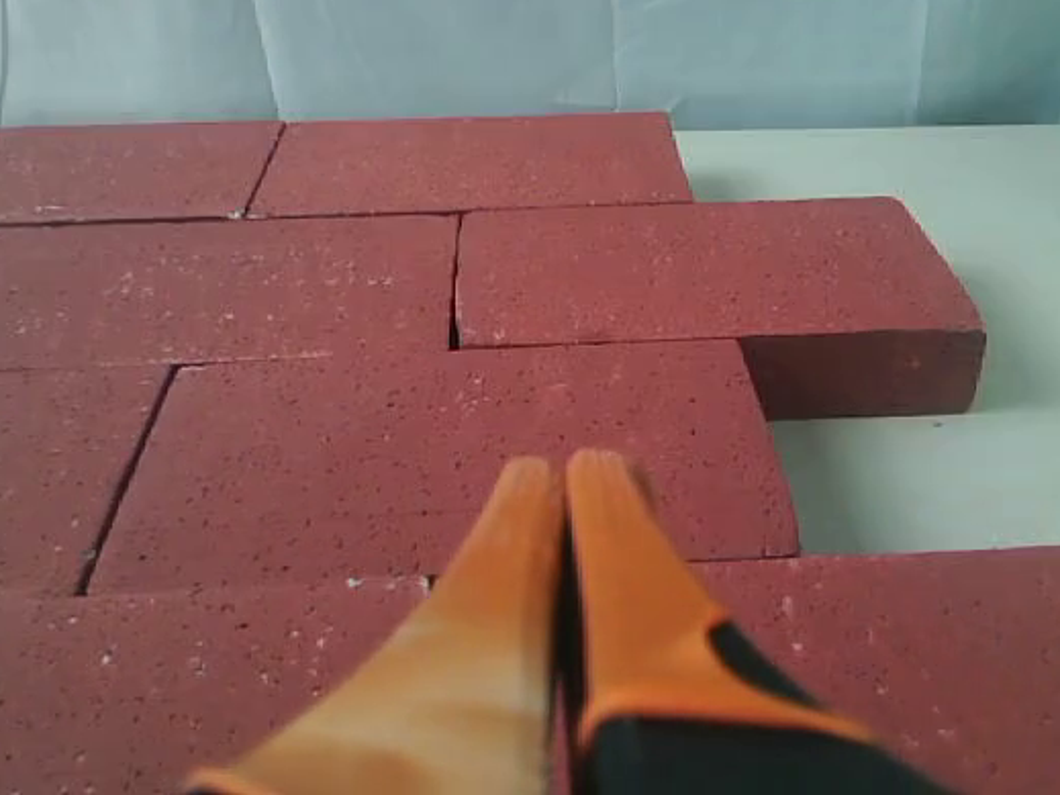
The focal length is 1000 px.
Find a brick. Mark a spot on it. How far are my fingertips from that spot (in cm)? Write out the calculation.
Where the fingertips would meet: at (570, 529), depth: about 12.0 cm
Brick: at (852, 319), depth: about 44.4 cm
Ahead = object depth - fingertip depth = 44.4 - 12.0 = 32.4 cm
Right of the fingertips: about 12.3 cm
Down from the fingertips: about -0.6 cm
Total distance = sqrt(ahead^2 + right^2 + down^2) = sqrt(32.4^2 + 12.3^2 + (-0.6)^2) = 34.7 cm
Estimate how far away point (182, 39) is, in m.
0.696
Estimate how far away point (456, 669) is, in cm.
7.3
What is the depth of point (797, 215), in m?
0.519
